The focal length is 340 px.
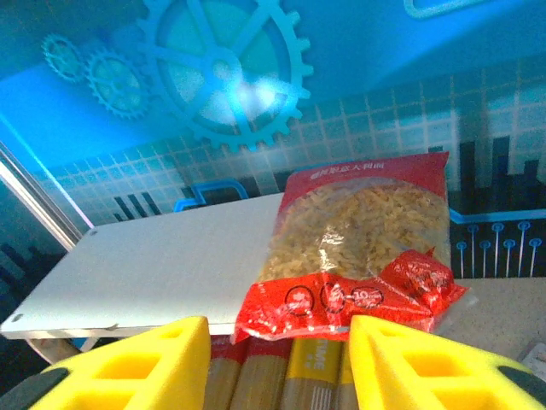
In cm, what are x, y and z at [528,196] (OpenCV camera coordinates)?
(39.6, -1.8, 51.4)

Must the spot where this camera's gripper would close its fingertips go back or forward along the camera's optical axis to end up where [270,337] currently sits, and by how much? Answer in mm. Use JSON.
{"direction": "forward", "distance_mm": 147}

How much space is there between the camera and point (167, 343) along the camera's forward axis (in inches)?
2.88

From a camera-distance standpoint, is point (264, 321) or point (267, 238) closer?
point (264, 321)

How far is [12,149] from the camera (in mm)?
770

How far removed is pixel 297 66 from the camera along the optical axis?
487 millimetres

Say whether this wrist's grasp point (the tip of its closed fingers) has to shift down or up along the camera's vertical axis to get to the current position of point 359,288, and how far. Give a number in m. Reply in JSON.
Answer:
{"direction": "down", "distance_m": 0.022}

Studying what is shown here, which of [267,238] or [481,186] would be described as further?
[481,186]

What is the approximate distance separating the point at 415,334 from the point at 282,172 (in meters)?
0.542

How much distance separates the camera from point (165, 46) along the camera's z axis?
0.523 metres

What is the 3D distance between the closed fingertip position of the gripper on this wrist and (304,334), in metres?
0.153

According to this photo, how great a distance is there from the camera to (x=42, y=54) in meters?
0.590

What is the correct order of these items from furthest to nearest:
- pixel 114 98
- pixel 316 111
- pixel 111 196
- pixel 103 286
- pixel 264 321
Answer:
pixel 111 196 → pixel 114 98 → pixel 316 111 → pixel 103 286 → pixel 264 321

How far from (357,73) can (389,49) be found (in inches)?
1.98

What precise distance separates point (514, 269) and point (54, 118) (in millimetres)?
938

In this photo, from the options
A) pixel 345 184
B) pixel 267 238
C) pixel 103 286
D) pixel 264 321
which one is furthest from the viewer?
pixel 103 286

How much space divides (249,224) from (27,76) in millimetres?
561

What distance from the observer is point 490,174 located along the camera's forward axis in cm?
50.9

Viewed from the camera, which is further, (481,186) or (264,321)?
(481,186)

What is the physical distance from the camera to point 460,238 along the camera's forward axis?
593mm

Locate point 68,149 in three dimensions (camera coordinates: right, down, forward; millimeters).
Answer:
(-447, -129, 720)

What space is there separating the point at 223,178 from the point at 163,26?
0.904 feet

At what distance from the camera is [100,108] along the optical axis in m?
0.631

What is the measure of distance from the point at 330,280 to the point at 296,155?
36.9cm

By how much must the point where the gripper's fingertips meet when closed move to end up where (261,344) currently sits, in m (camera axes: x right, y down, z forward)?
(-0.023, 0.195, 0.471)

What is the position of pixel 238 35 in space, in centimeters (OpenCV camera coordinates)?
(-5.2, -25.2, 48.3)

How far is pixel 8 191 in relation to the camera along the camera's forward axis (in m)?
0.777
